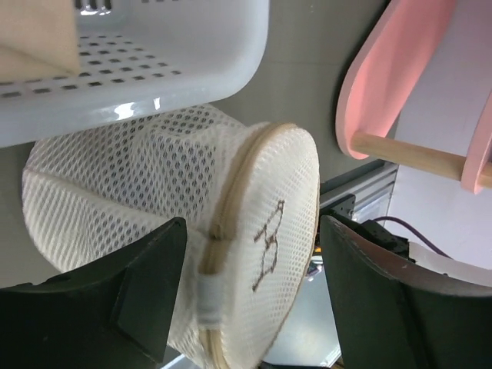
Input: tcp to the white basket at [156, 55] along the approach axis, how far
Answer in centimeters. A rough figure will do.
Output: 9
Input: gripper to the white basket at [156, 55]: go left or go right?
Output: left
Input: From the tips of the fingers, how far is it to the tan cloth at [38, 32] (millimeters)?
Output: 109
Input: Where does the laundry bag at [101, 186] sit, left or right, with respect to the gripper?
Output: left
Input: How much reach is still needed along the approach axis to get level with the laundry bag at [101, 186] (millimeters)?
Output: 34
